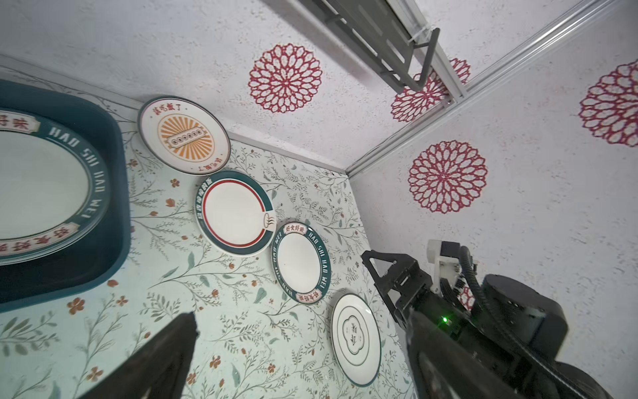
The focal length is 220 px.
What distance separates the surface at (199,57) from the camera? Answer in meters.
0.426 meters
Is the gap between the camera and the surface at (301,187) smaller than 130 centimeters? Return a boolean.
true
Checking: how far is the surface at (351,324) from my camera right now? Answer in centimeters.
56.1 centimeters
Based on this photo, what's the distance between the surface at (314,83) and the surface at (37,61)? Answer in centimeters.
50.0 centimeters
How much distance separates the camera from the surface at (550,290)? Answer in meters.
0.501 meters
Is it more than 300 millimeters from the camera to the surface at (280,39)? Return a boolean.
true
